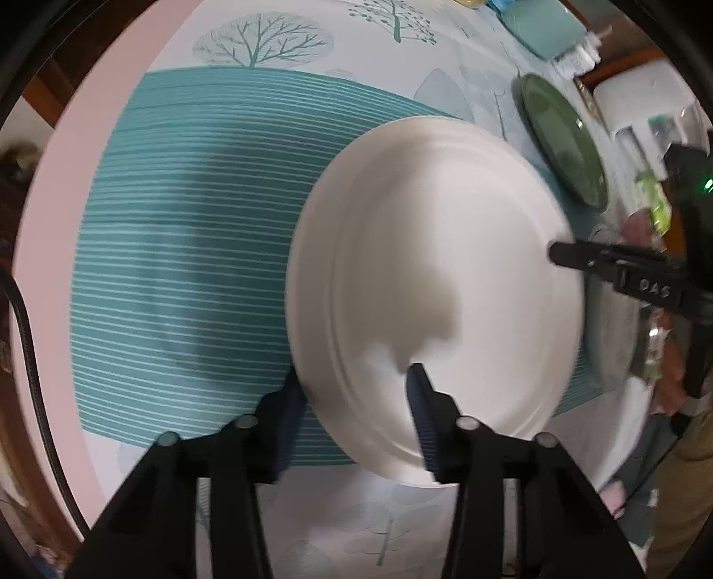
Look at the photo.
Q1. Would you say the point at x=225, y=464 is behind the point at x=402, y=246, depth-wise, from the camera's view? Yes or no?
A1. no

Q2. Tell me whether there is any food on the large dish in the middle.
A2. No, it's empty.

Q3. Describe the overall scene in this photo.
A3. A wrist or hand-held camera looks down at a table where a black gripper's two fingers are near a large white plate on a teal striped mat. The tablecloth is pale with printed trees, and a green dish and other items sit toward the upper right. Another black device, marked with letters, reaches in from the right edge over the plate's rim.

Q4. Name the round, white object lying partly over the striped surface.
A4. It is a plate.

